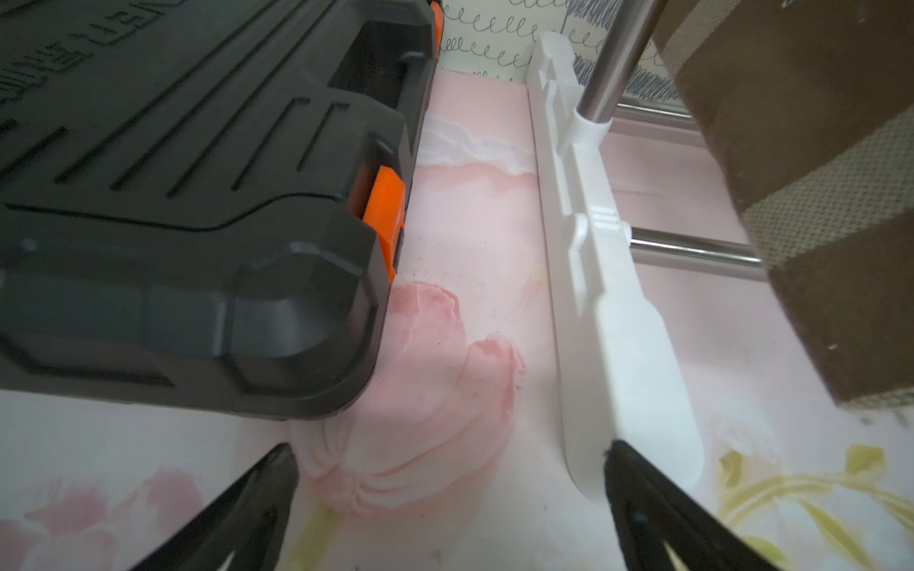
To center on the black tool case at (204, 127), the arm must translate left.
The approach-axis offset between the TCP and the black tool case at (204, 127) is 7 cm.
